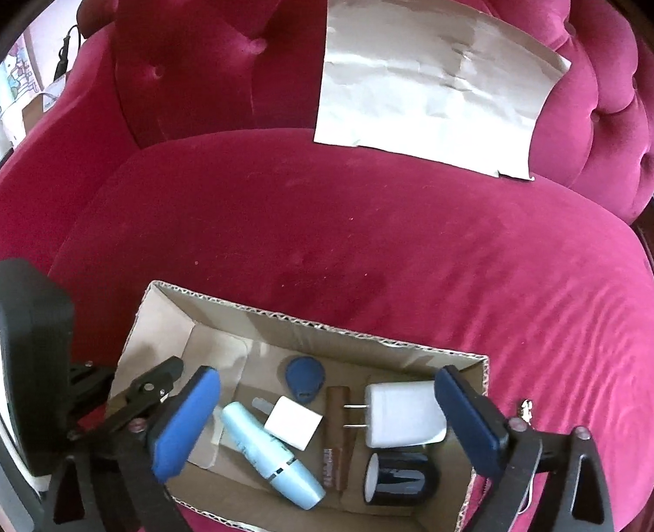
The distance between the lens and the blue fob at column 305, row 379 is 17.4 cm.
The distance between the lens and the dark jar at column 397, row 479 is 11.1 cm.
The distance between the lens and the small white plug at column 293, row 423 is 14.0 cm.
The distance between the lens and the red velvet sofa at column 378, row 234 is 23.9 cm.
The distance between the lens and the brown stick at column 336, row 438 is 14.2 cm.
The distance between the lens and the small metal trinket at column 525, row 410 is 14.9 cm.
